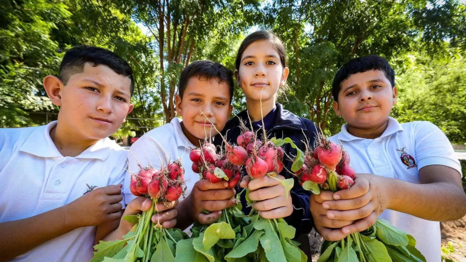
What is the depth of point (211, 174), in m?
0.393
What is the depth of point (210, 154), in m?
0.435
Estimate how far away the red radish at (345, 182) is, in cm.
36.7
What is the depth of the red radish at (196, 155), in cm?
44.7
